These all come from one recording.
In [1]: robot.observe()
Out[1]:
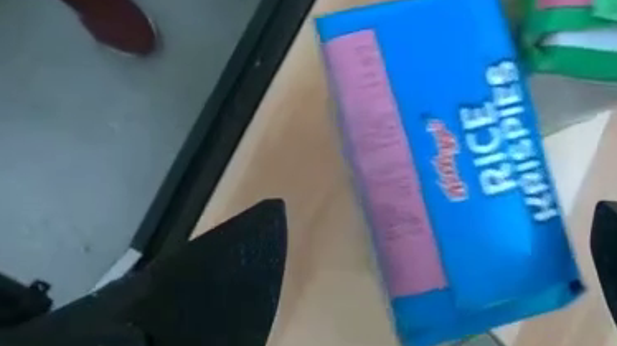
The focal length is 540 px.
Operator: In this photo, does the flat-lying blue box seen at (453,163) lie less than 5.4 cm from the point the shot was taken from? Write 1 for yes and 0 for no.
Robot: 0
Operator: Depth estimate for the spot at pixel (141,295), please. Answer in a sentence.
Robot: Seen from the camera, the spot at pixel (141,295) lies at a depth of 7.1 cm.
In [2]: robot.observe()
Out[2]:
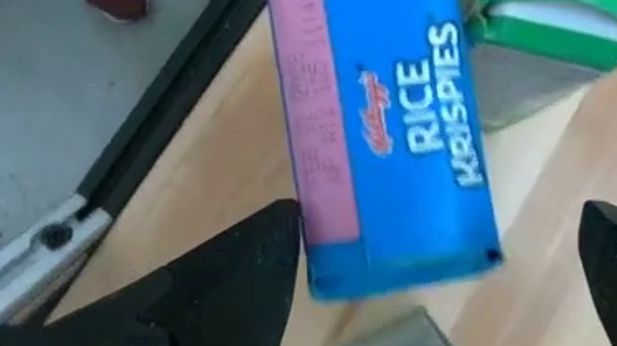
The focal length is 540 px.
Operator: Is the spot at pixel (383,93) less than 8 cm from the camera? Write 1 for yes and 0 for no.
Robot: 0
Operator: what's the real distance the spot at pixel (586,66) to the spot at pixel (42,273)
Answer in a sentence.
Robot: The distance separating the spot at pixel (586,66) and the spot at pixel (42,273) is roughly 19.7 cm.
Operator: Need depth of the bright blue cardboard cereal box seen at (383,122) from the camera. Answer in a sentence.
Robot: Along the camera's viewing axis, the bright blue cardboard cereal box seen at (383,122) is 10.7 cm out.
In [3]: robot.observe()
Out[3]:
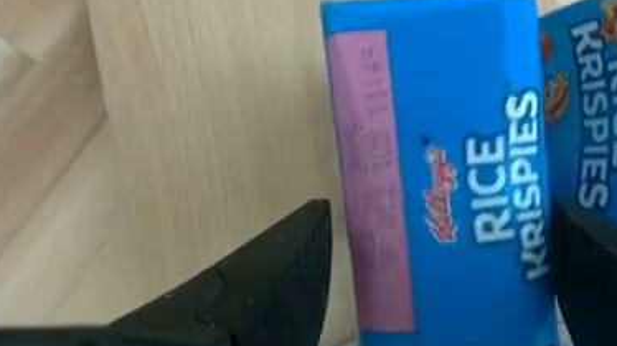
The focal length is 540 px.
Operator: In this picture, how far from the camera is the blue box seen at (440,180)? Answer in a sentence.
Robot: The distance from the camera to the blue box seen at (440,180) is 9.4 cm.
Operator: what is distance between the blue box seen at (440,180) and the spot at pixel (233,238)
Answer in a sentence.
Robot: The spot at pixel (233,238) lies at a distance from the blue box seen at (440,180) of about 12.1 cm.
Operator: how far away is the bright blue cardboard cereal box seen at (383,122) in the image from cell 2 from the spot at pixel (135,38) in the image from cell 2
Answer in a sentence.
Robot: The estimated distance from the bright blue cardboard cereal box seen at (383,122) in the image from cell 2 to the spot at pixel (135,38) in the image from cell 2 is 106.4 cm.
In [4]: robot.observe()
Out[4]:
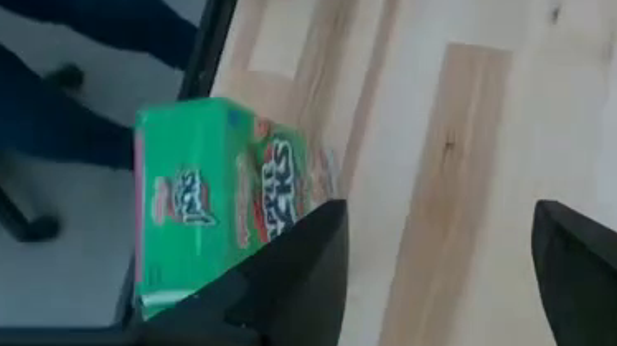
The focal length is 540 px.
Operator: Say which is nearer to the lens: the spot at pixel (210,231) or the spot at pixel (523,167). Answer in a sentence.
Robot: Between the spot at pixel (210,231) and the spot at pixel (523,167), the one that comes first in depth is the spot at pixel (210,231).
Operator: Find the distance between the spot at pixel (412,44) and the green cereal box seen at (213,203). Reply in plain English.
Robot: Straight-line distance, the spot at pixel (412,44) to the green cereal box seen at (213,203): 16.5 cm.
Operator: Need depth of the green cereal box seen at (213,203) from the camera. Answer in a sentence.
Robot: In camera coordinates, the green cereal box seen at (213,203) has a depth of 19.4 cm.
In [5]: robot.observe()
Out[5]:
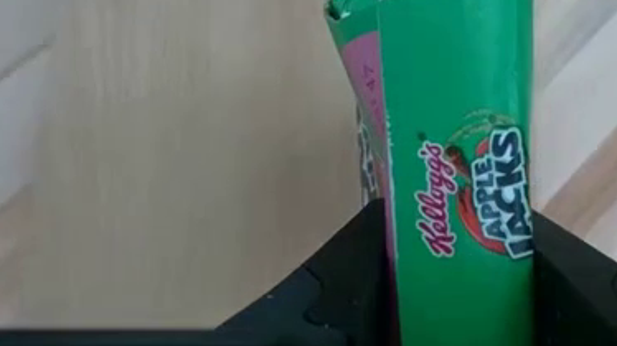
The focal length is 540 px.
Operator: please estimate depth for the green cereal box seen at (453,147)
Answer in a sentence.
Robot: The scene depth at the green cereal box seen at (453,147) is 7.1 cm.
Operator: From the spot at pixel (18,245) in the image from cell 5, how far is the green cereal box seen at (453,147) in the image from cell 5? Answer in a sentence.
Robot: Taking depth into account, the spot at pixel (18,245) in the image from cell 5 and the green cereal box seen at (453,147) in the image from cell 5 are 23.2 cm apart.
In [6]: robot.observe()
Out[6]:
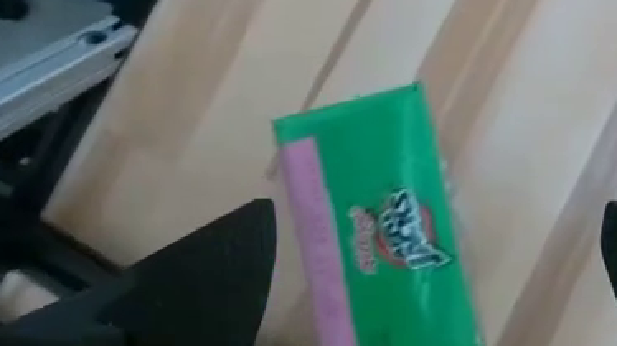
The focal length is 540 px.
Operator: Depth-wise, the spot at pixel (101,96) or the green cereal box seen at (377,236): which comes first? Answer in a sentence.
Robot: Between the green cereal box seen at (377,236) and the spot at pixel (101,96), the nearer to the camera turns out to be the green cereal box seen at (377,236).
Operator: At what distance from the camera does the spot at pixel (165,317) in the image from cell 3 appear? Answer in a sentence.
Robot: From where the picture was taken, the spot at pixel (165,317) in the image from cell 3 is about 6.5 cm away.
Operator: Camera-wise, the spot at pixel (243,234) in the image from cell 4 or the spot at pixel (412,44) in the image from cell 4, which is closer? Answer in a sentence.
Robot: Of the spot at pixel (243,234) in the image from cell 4 and the spot at pixel (412,44) in the image from cell 4, nearest the camera position is the spot at pixel (243,234) in the image from cell 4.
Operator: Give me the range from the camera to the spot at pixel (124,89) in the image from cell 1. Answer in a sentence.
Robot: The distance from the camera to the spot at pixel (124,89) in the image from cell 1 is 109.8 cm.
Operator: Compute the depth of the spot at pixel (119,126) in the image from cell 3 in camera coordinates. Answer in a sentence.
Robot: As far as I can tell, the spot at pixel (119,126) in the image from cell 3 is 19.5 cm from the camera.
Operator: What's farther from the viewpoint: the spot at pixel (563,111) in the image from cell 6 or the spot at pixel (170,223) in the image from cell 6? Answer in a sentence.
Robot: Of the spot at pixel (563,111) in the image from cell 6 and the spot at pixel (170,223) in the image from cell 6, the one sitting further away is the spot at pixel (170,223) in the image from cell 6.
